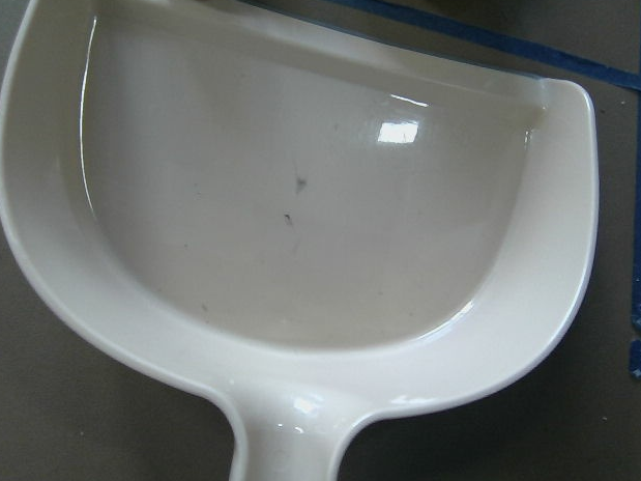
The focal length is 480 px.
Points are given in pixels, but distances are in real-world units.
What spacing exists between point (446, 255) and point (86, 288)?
0.154m

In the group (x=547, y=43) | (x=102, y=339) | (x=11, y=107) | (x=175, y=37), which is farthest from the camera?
(x=547, y=43)

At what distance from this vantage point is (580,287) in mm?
232

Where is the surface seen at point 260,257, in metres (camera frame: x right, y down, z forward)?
(-0.026, 0.007, 0.207)

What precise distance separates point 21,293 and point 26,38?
104 mm

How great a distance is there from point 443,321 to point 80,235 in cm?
15.9

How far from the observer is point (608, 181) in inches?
9.92

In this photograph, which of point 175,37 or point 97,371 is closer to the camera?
point 97,371

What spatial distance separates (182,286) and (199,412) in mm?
51

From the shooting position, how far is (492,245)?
23.0 cm

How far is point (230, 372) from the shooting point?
0.171m

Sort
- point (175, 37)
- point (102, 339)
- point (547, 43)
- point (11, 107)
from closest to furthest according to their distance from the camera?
point (102, 339)
point (11, 107)
point (175, 37)
point (547, 43)

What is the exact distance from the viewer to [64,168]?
0.195 meters

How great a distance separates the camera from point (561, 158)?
24.2 centimetres

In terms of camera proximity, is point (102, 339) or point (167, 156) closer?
point (102, 339)

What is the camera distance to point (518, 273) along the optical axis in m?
0.228

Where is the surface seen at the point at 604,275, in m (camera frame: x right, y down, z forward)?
(0.143, 0.018, 0.243)

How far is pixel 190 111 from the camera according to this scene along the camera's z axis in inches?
8.31

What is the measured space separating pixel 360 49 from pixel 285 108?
0.049m

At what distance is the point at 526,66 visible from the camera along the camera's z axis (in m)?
0.253

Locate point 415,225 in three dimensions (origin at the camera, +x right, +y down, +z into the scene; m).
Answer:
(0.044, -0.007, 0.224)

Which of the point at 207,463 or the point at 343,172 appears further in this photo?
the point at 343,172
